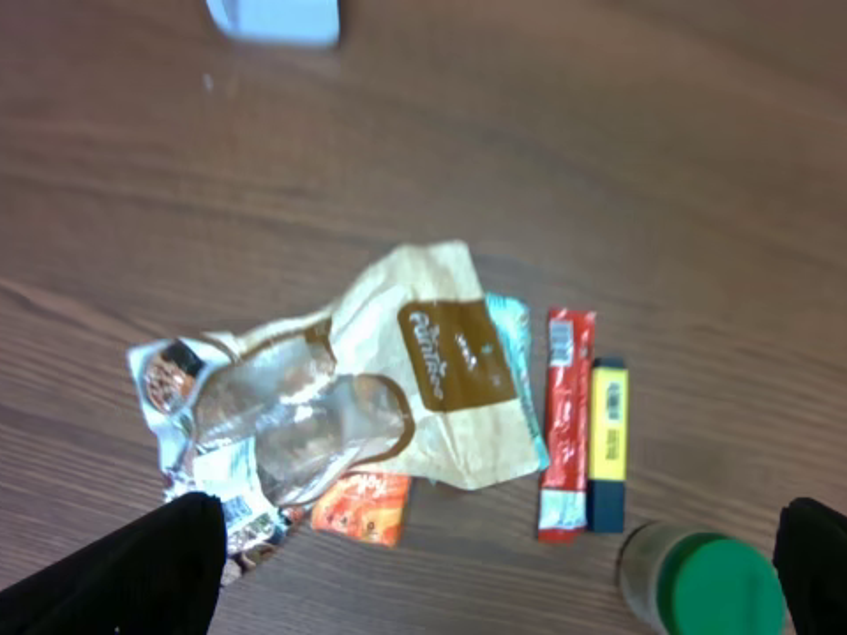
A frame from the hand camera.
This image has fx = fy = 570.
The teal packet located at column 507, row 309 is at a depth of 37.8 cm.
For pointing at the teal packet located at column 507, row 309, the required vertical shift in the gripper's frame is down.
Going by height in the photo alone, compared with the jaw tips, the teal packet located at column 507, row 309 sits higher.
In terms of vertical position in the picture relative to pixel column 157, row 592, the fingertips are further up.
